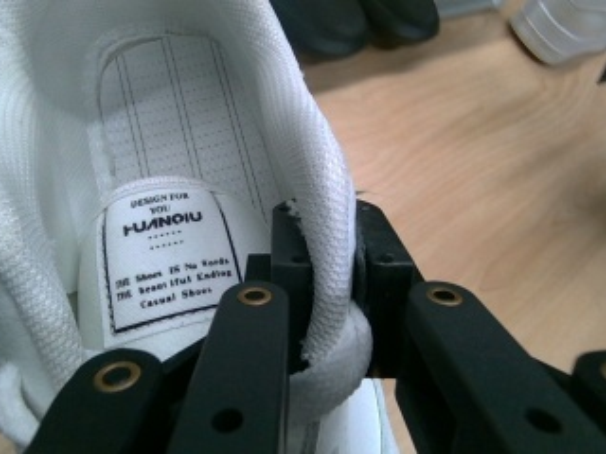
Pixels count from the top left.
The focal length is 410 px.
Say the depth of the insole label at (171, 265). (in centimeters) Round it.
11 cm

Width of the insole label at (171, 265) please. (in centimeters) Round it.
4 cm

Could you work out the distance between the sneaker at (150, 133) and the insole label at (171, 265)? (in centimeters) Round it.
6 cm

